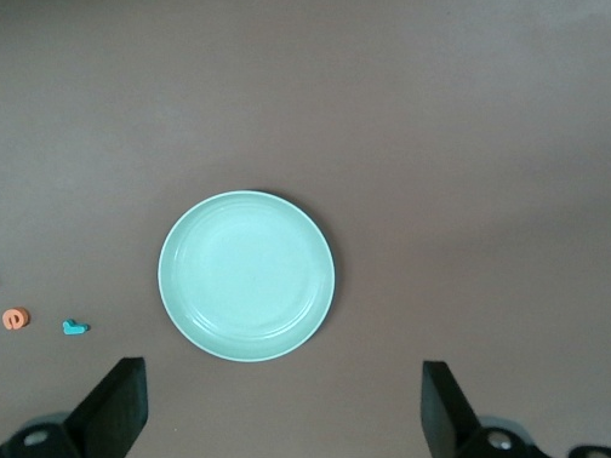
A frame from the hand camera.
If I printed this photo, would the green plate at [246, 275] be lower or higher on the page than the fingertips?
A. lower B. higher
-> B.
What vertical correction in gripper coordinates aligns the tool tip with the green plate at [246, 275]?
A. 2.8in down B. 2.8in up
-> A.
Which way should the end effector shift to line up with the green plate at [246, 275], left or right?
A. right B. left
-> B.
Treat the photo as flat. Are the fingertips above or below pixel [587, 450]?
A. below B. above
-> B.
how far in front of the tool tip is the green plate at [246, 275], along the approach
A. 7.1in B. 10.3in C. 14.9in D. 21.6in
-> C.
